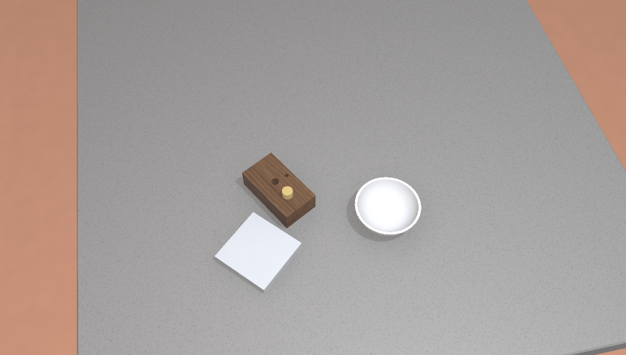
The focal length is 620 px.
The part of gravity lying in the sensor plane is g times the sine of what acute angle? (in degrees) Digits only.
33
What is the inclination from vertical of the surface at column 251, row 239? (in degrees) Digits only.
90
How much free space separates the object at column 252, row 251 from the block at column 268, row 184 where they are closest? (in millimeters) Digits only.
10
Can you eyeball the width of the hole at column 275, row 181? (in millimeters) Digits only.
10
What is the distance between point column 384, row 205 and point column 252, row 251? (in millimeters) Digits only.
177
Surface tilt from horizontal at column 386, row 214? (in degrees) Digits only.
0
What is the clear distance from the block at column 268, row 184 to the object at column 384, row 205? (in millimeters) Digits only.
49
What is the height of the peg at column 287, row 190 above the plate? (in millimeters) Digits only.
9
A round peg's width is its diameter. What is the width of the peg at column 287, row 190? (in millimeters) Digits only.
13
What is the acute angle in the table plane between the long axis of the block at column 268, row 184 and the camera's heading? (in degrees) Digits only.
42
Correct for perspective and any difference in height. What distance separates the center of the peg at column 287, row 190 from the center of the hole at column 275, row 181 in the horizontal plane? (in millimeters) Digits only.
25
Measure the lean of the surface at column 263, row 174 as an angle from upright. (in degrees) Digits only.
90
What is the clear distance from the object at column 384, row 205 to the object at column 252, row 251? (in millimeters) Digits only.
76
